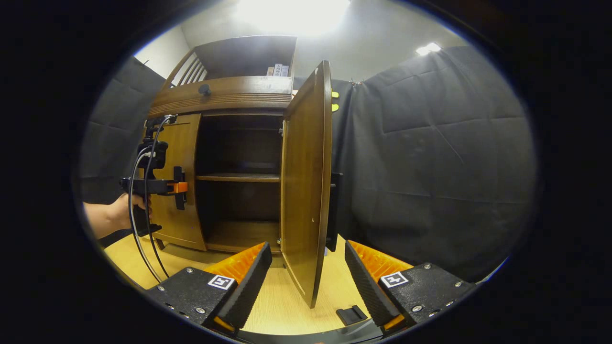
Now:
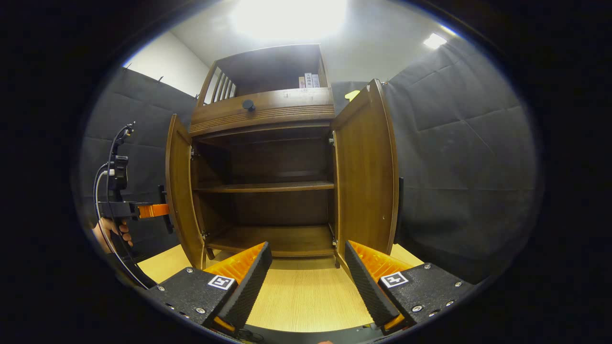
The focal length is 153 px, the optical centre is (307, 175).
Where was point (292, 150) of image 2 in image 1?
[247, 141]
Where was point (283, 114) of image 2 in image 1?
[236, 100]
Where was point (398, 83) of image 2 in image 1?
[373, 84]
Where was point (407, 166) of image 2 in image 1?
[367, 166]
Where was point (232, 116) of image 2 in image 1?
[188, 100]
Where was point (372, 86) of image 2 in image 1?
[319, 69]
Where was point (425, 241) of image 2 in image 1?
[382, 245]
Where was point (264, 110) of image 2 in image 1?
[219, 95]
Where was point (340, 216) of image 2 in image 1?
[283, 213]
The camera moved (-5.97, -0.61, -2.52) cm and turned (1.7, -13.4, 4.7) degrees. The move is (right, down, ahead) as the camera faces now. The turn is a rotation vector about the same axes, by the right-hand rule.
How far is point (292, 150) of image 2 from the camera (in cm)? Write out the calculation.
Same point in image 1: (247, 141)
Lens distortion: too large to triangulate
Depth ~ 75.9 cm
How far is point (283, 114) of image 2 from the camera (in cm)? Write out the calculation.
Same point in image 1: (236, 100)
Lens distortion: too large to triangulate
Depth ~ 44.2 cm
